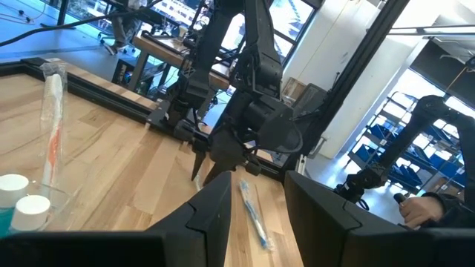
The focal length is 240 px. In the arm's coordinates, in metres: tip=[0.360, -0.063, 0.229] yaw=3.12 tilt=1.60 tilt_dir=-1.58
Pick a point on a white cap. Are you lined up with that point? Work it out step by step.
White cap: at (32, 208)
Where the gripper would land if it went straight down: below the image
Error right in the image ≈ -0.132 m
Error up in the image ≈ 0.071 m
Image right, in the arm's axes = (cos(yaw), sin(yaw)) = (cos(3.12), sin(3.12)) = (-1.000, 0.022)
Image up, in the arm's axes = (-sin(yaw), cos(yaw)) = (-0.022, -1.000)
Move = error right * image right + error up * image up = -0.132 * (-1.000, 0.022) + 0.071 * (-0.022, -1.000) = (0.130, -0.074) m
Goal = tip + move = (0.360, -0.063) + (0.130, -0.074) = (0.490, -0.137) m
Length of the move = sqrt(0.130^2 + (-0.074)^2) = 0.150 m
Lined up (within 0.02 m)? 0.150 >= 0.02, so no
